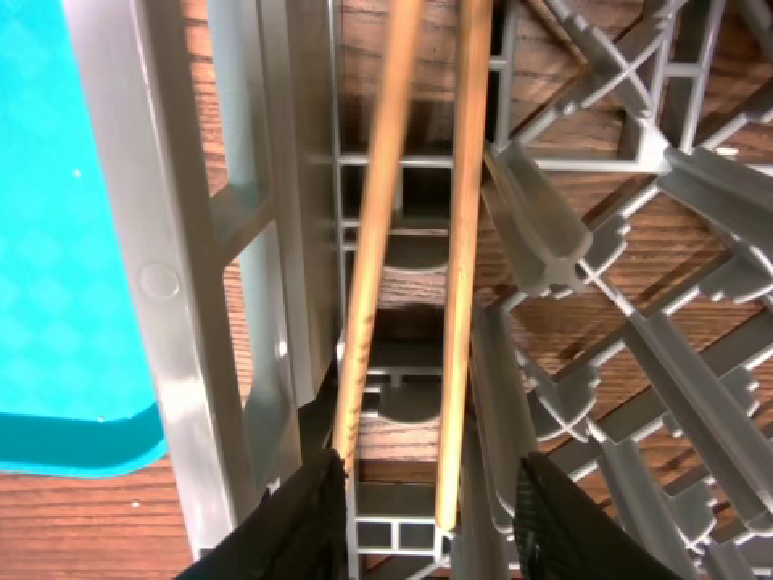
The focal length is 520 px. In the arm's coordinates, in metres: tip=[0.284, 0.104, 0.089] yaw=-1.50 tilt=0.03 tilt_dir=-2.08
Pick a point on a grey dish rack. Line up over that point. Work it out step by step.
Grey dish rack: at (224, 242)
Going straight down, the gripper lands at: (424, 277)
Gap right in the image: about -0.032 m
Gap up in the image: about 0.043 m
Image right, in the arm's axes = (cos(yaw), sin(yaw)) = (cos(-1.50), sin(-1.50)) = (0.071, -0.997)
Image up, in the arm's axes = (-sin(yaw), cos(yaw)) = (0.997, 0.071)
Move = gap right * image right + gap up * image up = -0.032 * (0.071, -0.997) + 0.043 * (0.997, 0.071) = (0.041, 0.035) m
Target = tip + move = (0.284, 0.104) + (0.041, 0.035) = (0.325, 0.139) m
Distance to move = sqrt(0.041^2 + 0.035^2) = 0.054 m
Lined up already (within 0.02 m)? 0.054 >= 0.02, so no
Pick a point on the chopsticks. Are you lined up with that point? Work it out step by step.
Chopsticks: at (466, 242)
Going straight down, the gripper lands at: (424, 277)
Gap right in the image: about 0.012 m
Gap up in the image: about 0.022 m
Image right, in the arm's axes = (cos(yaw), sin(yaw)) = (cos(-1.50), sin(-1.50)) = (0.071, -0.997)
Image up, in the arm's axes = (-sin(yaw), cos(yaw)) = (0.997, 0.071)
Move = gap right * image right + gap up * image up = 0.012 * (0.071, -0.997) + 0.022 * (0.997, 0.071) = (0.023, -0.010) m
Target = tip + move = (0.284, 0.104) + (0.023, -0.010) = (0.307, 0.094) m
Distance to move = sqrt(0.023^2 + (-0.010)^2) = 0.025 m
Lined up (within 0.02 m)? 0.025 >= 0.02, so no
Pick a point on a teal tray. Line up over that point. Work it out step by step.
Teal tray: at (15, 242)
Going straight down, the gripper lands at: (424, 277)
Gap right in the image: about -0.137 m
Gap up in the image: about 0.011 m
Image right, in the arm's axes = (cos(yaw), sin(yaw)) = (cos(-1.50), sin(-1.50)) = (0.071, -0.997)
Image up, in the arm's axes = (-sin(yaw), cos(yaw)) = (0.997, 0.071)
Move = gap right * image right + gap up * image up = -0.137 * (0.071, -0.997) + 0.011 * (0.997, 0.071) = (0.001, 0.137) m
Target = tip + move = (0.284, 0.104) + (0.001, 0.137) = (0.285, 0.241) m
Distance to move = sqrt(0.001^2 + 0.137^2) = 0.137 m
Lined up already (within 0.02 m)? 0.137 >= 0.02, so no
